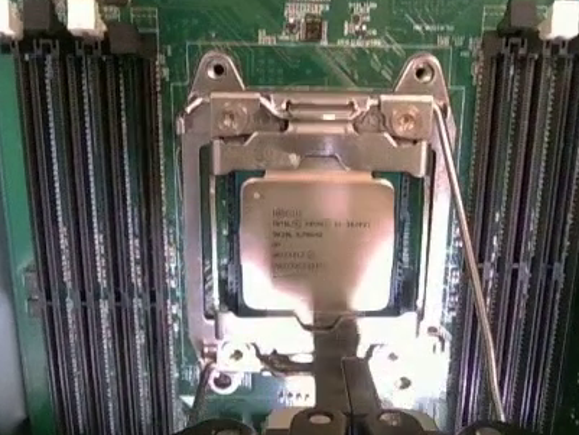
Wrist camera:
Tell me how far into the scene the spot at pixel (260, 179) sits, measured from the camera.
A. 15.4 cm
B. 7.5 cm
C. 3.7 cm
D. 31.5 cm
A. 15.4 cm

Does the spot at pixel (422, 353) lie beyond 40 cm of the camera?
A. Yes
B. No
B. No

Check whether the distance from the camera to the spot at pixel (173, 96) is below 10 cm.
A. Yes
B. No
B. No

depth of the spot at pixel (422, 343)
A. 17.2 cm
B. 8.6 cm
C. 2.1 cm
D. 4.3 cm
A. 17.2 cm

ok so the spot at pixel (28, 395) and the spot at pixel (363, 100), which one is further away from the camera in this shot
A. the spot at pixel (363, 100)
B. the spot at pixel (28, 395)
B. the spot at pixel (28, 395)

